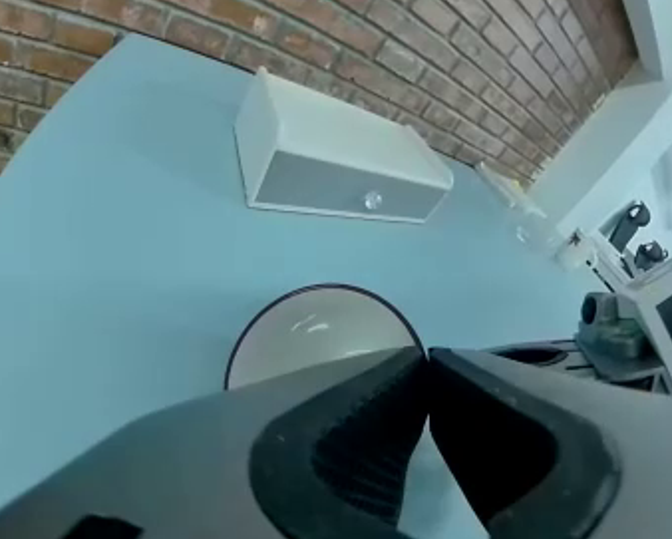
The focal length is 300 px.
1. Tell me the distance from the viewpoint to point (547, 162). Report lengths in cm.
86.4 cm
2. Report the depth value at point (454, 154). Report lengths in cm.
73.0 cm
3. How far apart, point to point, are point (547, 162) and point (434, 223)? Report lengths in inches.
32.5 in
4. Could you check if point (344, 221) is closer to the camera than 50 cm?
Yes
